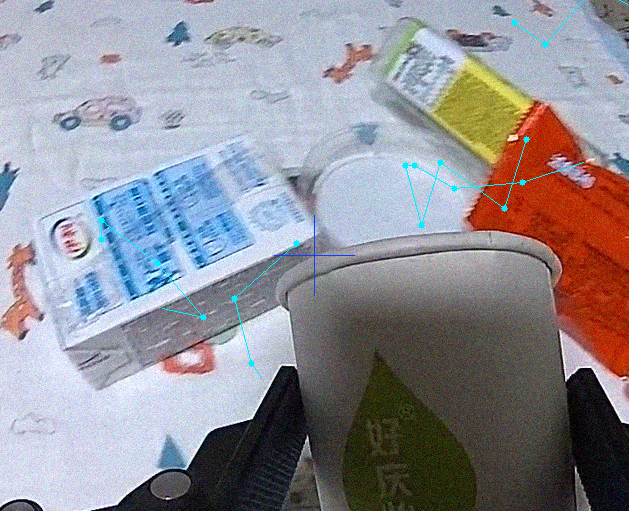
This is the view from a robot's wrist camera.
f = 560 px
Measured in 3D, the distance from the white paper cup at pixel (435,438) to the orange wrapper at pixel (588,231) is 17 centimeters.
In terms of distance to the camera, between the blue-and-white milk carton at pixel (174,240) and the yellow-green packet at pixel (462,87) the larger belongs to the yellow-green packet.
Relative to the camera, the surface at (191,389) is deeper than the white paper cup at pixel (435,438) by 14 centimeters.
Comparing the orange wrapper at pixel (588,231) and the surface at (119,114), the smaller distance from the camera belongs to the orange wrapper at pixel (588,231).
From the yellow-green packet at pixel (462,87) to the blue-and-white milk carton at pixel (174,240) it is 17 centimeters.
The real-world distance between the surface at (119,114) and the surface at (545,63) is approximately 33 centimeters.
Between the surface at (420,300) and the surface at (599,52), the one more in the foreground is the surface at (420,300).
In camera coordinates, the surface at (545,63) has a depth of 40 centimeters.
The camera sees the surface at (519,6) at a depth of 46 centimeters.
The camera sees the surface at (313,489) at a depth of 21 centimeters.
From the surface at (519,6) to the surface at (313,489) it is 46 centimeters.
